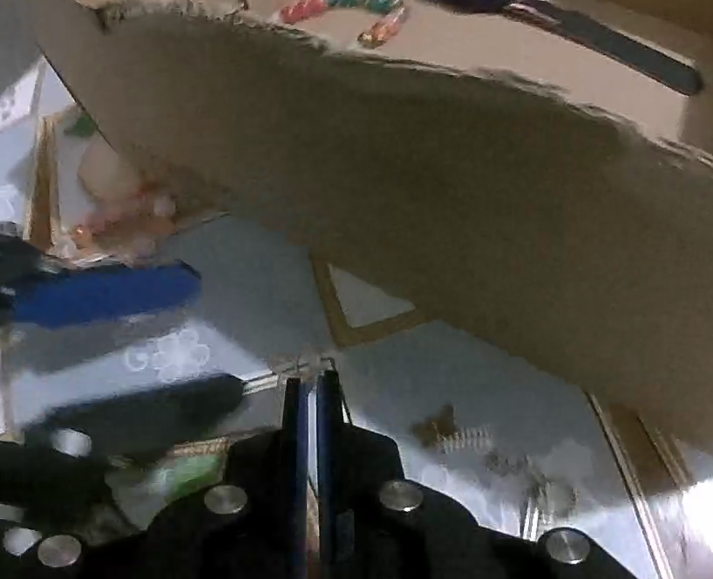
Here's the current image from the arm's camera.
In this image, the depth of point (461, 423) is roughly 0.160 m.
As far as I can tell, point (684, 400) is 0.123 m from the camera.
How much farther point (3, 190) is than point (710, 504) from the camera: 0.120 m.
As far as I can tell, point (10, 521) is 0.092 m from the camera.
Taking depth into account, point (10, 521) and point (710, 504) are 0.192 m apart.
The real-world distance between point (3, 190) and point (684, 400) is approximately 0.326 m.
From point (461, 423) to point (463, 231) it is 0.068 m.
Along the camera's viewing axis, point (433, 473) is 0.154 m out.
